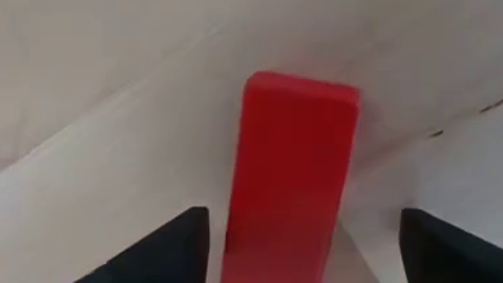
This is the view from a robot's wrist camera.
> Relative move from jaws to the red block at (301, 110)?
A: 4 millimetres left, 31 millimetres up, 9 millimetres back
B: 4 millimetres left, 31 millimetres down, 9 millimetres back
A
